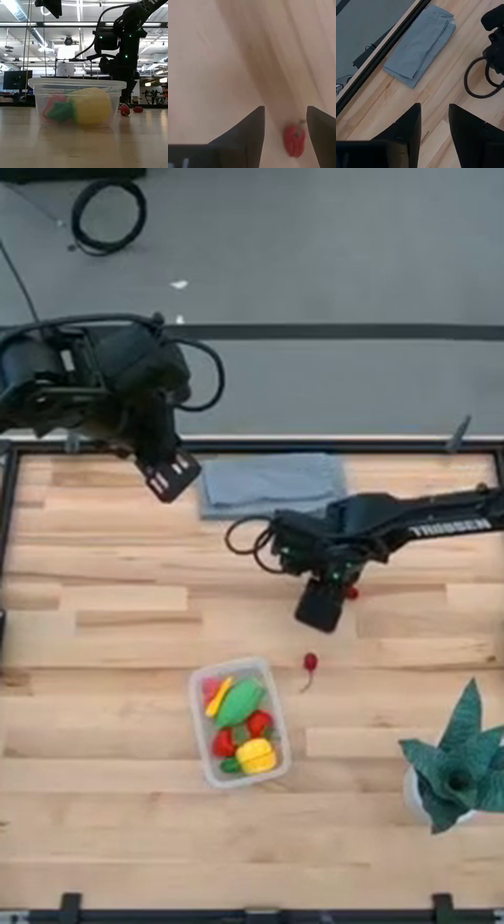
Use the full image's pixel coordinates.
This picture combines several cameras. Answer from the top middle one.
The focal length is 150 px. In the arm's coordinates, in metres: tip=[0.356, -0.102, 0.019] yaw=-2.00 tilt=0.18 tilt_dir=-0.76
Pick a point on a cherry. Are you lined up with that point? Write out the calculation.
Cherry: pixel (294, 139)
Going straight down, the gripper lands at: (283, 98)
Offset right in the picture: about 0.010 m
Offset up in the picture: about -0.038 m
Picture right, in the arm's axes = (cos(yaw), sin(yaw)) = (cos(-2.00), sin(-2.00)) = (-0.416, -0.909)
Picture up, in the arm's axes = (-sin(yaw), cos(yaw)) = (0.909, -0.416)
Move = offset right * picture right + offset up * picture up = 0.010 * (-0.416, -0.909) + (-0.038) * (0.909, -0.416) = (-0.039, 0.007) m
Target = tip + move = (0.356, -0.102) + (-0.039, 0.007) = (0.317, -0.095) m
Distance to move = sqrt((-0.039)^2 + 0.007^2) = 0.040 m
Lined up (within 0.02 m)? 0.040 >= 0.02, so no
